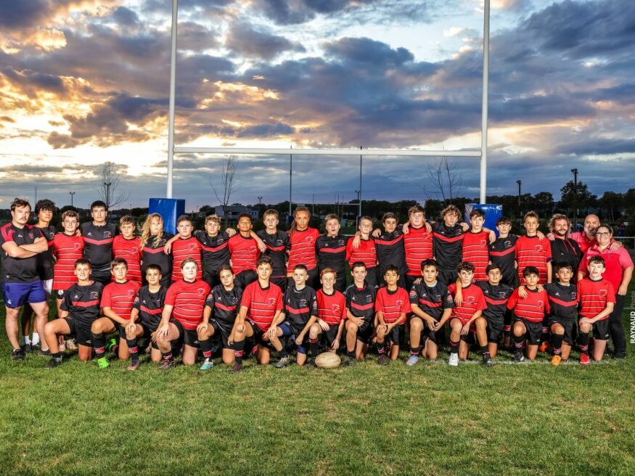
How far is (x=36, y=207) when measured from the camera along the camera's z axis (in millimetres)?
5312

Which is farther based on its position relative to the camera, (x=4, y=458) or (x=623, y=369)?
(x=623, y=369)

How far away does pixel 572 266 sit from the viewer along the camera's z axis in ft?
18.9

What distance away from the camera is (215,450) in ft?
10.2

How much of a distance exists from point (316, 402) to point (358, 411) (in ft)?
1.22

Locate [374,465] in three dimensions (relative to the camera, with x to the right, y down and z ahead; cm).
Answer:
(35, 137, 297)

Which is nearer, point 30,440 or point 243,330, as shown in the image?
point 30,440

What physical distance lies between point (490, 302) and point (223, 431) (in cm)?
329

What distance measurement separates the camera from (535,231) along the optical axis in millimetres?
5575

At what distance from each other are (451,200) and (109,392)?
2036 centimetres

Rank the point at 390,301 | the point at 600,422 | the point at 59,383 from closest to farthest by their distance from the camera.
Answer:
the point at 600,422 < the point at 59,383 < the point at 390,301

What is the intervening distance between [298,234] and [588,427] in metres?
3.40

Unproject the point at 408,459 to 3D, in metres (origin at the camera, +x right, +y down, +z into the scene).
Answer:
(0.57, 1.37, 3.05)

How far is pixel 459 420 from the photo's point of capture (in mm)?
3633

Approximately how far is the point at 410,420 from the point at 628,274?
10.6 ft

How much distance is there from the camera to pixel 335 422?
11.7 feet

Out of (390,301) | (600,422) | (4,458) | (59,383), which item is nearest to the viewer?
(4,458)

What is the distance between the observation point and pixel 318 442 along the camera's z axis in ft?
10.6

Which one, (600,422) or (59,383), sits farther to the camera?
(59,383)

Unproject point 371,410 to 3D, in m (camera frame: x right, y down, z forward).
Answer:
(0.42, 1.34, 3.81)

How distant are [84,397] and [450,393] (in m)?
3.05

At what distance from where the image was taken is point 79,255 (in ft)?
17.8

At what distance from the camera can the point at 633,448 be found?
3243 mm
